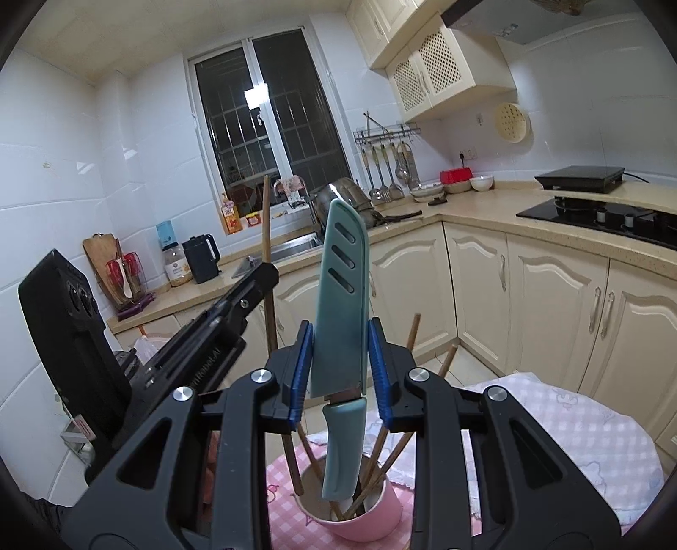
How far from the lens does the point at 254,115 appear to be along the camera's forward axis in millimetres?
1441

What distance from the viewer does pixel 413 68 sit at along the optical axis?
116.2 centimetres

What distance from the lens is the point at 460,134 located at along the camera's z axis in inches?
57.47

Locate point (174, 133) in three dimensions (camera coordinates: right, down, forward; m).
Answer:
(-1.037, -0.790, 1.243)

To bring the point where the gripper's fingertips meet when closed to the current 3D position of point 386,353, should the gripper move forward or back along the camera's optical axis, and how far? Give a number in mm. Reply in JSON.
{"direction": "back", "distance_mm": 36}

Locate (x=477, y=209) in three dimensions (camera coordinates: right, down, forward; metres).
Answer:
(0.582, -0.218, 0.990)

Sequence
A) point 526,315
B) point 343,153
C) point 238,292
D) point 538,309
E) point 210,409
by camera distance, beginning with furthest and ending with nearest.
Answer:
point 343,153 > point 526,315 > point 538,309 > point 238,292 > point 210,409

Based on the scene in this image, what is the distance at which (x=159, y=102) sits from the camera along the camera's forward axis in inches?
45.27

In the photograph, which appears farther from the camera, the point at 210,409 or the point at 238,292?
the point at 238,292

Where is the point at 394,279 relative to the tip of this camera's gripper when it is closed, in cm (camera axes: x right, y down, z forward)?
(23.4, 5.0, 101.3)

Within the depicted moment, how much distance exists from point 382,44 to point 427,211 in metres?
1.04

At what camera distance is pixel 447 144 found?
163.2cm

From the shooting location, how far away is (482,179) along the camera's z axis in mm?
1345

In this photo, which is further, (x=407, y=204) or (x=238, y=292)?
(x=407, y=204)

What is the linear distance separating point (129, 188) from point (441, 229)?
1.72 metres

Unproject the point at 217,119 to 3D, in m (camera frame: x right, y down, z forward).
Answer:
(-0.805, -0.922, 1.388)

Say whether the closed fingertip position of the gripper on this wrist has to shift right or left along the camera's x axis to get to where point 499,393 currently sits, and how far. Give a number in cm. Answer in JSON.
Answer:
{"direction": "right", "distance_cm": 4.9}

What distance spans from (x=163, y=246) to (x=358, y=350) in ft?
5.22

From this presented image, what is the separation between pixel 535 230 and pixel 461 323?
76.8 cm

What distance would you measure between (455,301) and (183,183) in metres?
1.69

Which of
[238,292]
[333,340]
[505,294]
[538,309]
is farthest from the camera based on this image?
[505,294]

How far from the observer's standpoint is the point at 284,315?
106.9 cm

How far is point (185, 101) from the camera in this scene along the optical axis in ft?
3.98

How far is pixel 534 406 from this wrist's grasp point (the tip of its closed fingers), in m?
0.32

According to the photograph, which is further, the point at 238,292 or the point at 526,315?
the point at 526,315

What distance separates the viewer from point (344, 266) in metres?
0.13

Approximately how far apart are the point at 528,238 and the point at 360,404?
0.79m
